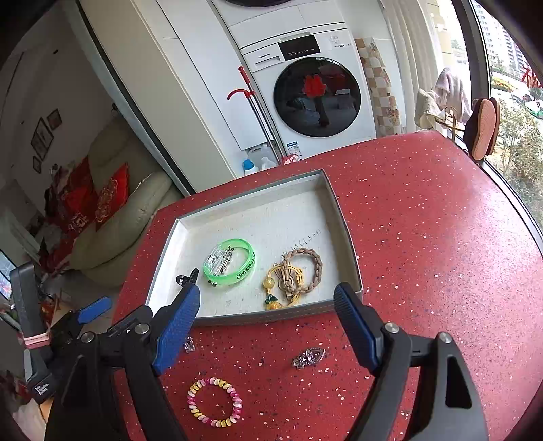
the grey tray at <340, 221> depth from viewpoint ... 0.251 m
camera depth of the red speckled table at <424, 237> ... 0.204 m
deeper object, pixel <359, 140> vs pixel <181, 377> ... Pixel <359, 140>
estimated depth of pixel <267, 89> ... 0.944 m
